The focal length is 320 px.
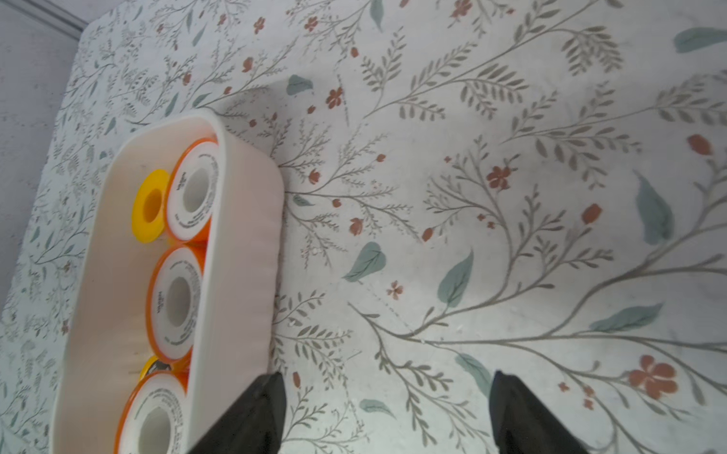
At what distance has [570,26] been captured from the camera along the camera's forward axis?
6.62 inches

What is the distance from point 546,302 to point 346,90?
194 millimetres

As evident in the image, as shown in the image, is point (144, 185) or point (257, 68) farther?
point (257, 68)

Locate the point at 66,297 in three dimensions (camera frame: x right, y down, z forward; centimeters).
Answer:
(-38.1, 8.3, 44.9)

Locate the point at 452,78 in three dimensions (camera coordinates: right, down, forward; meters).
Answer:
(0.058, -0.091, 0.202)

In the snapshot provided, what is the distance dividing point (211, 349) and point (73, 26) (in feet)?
2.555

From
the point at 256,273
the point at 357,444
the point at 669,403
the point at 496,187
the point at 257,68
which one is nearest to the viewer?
the point at 669,403

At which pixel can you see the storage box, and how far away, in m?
(238, 279), 0.211 m

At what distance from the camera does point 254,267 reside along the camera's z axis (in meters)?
0.223

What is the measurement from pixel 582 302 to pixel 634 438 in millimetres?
53

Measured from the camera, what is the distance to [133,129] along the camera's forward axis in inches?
17.11

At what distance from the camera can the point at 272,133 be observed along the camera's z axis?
28.7cm

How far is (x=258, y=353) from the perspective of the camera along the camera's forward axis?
227 millimetres

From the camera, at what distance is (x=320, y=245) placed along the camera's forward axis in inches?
9.32

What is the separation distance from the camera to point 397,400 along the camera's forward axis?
0.620 ft

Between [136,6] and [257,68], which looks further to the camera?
[136,6]

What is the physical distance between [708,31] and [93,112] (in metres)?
0.695

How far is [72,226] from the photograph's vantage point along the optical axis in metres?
0.481
